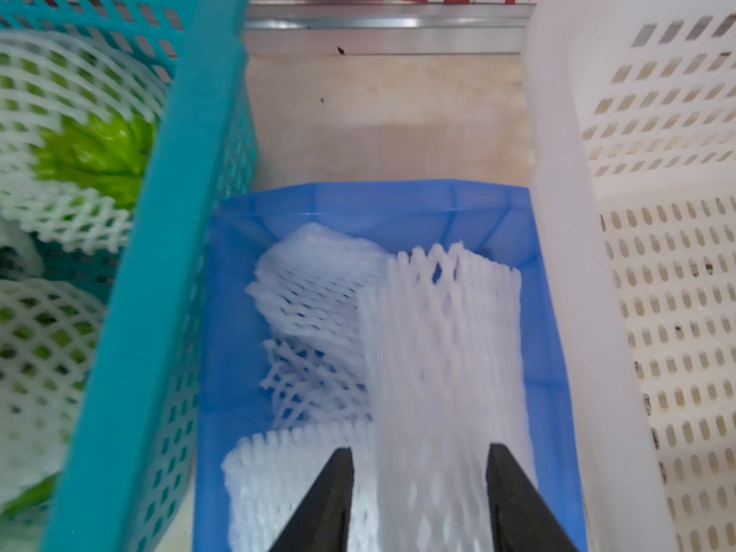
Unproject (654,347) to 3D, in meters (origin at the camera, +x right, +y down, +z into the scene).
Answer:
(0.157, 0.037, 0.165)

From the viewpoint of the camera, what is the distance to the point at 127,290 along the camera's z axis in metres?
0.092

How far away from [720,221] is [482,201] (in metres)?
0.164

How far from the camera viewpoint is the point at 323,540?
72 mm

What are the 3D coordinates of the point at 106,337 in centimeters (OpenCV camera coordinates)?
(-6.1, 1.4, 9.0)

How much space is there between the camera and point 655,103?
141 millimetres

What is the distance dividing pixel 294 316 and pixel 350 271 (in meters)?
0.031

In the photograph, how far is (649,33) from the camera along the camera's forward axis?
0.115 m

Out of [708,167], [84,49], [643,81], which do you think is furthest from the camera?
[708,167]

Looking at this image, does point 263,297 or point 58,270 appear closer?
point 263,297

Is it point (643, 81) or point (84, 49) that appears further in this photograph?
point (84, 49)

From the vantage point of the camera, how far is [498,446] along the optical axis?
3.57 inches

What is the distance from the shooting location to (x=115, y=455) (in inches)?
3.35

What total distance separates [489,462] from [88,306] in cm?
16.5

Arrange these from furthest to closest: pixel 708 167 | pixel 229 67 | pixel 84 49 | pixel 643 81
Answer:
pixel 708 167
pixel 84 49
pixel 643 81
pixel 229 67

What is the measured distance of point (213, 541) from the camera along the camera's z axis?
12.2 centimetres

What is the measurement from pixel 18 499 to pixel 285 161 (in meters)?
0.174

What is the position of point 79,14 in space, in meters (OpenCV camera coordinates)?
(-0.124, -0.107, 0.169)

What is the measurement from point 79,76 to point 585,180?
0.185 m

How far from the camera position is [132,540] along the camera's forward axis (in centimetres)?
8.6

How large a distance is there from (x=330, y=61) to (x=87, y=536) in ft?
0.787

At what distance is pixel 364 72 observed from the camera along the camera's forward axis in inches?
9.02

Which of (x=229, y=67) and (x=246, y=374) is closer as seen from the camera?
(x=229, y=67)
